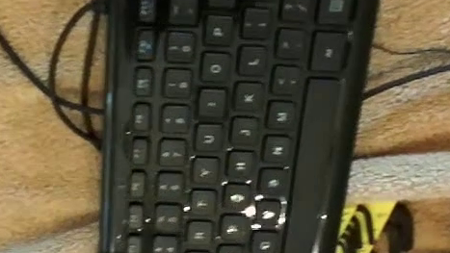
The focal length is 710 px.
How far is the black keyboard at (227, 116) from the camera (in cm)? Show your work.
Physical size ≈ 13.4 cm
Endpoints: (107, 115), (356, 119)
Size in the image = sqrt((356 - 107)^2 + (119 - 115)^2) = 249 px
Distance from the camera = focal length * physical size / size in the image = 710 * 13.4 / 249 = 38.2 cm
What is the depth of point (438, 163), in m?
0.405
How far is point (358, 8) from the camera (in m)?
0.360
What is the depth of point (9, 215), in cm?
43.8
